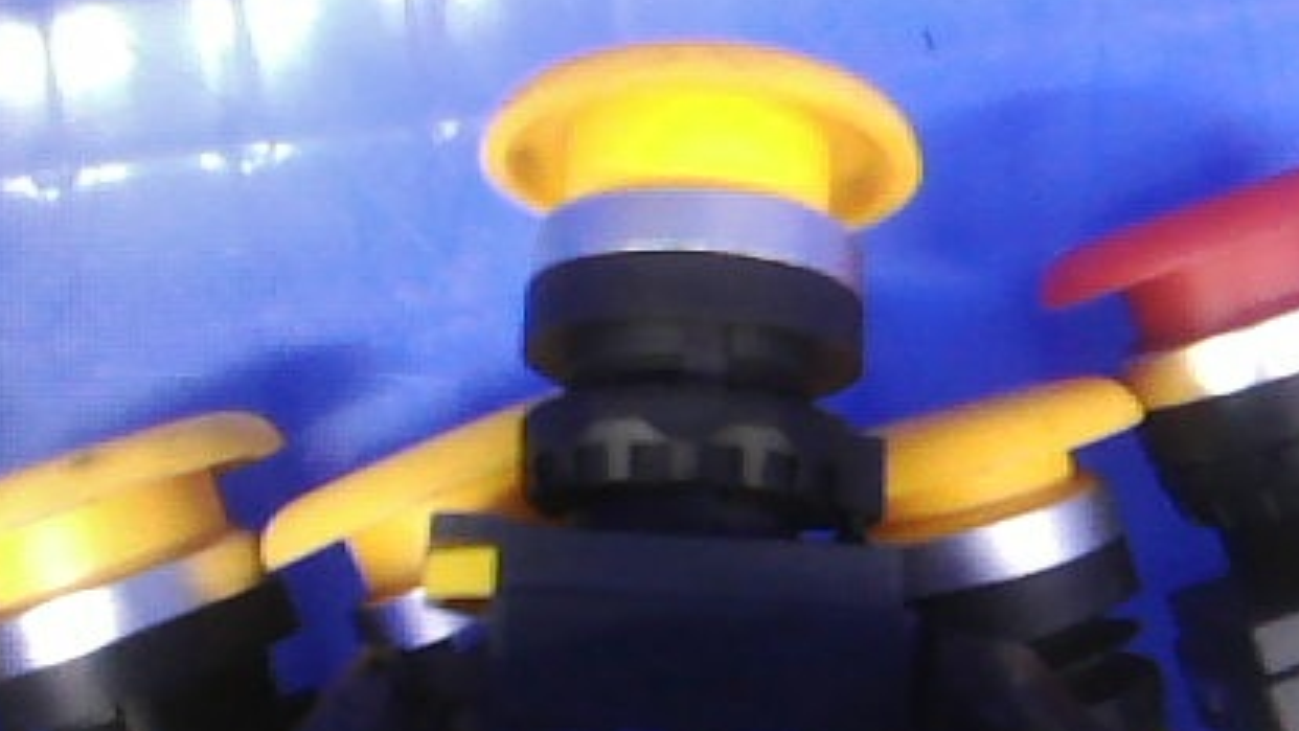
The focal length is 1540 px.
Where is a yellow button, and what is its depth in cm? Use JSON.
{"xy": [757, 117], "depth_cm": 12.2}
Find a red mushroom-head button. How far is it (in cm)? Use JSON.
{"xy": [1218, 265], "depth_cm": 14.1}
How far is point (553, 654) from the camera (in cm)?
10.3
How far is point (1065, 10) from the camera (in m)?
0.17
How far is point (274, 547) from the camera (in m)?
0.14
